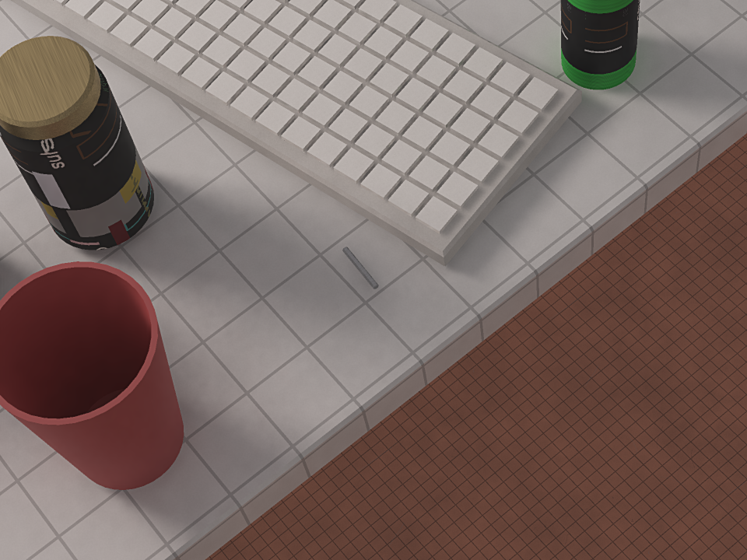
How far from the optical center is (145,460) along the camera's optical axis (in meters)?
0.760

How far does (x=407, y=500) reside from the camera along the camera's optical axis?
1.651 meters

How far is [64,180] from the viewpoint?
0.791 meters

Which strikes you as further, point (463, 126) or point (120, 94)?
point (120, 94)

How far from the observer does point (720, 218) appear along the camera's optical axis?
5.825ft

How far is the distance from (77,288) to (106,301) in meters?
0.016

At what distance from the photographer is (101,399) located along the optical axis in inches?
31.89

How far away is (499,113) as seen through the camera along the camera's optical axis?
2.813 ft

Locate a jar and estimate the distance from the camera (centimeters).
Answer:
(72, 143), 76.8 centimeters

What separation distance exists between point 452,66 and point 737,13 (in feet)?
0.557

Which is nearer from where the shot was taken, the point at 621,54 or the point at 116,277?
the point at 116,277

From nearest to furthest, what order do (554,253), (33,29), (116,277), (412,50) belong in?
1. (116,277)
2. (554,253)
3. (412,50)
4. (33,29)

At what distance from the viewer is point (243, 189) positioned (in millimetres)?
869

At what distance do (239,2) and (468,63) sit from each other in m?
0.146

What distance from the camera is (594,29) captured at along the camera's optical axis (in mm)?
828

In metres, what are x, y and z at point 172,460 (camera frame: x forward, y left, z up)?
(0.789, 0.103, -0.093)

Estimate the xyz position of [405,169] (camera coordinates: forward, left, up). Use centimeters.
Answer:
(84.4, -1.8, 6.1)

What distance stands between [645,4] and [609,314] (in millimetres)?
861
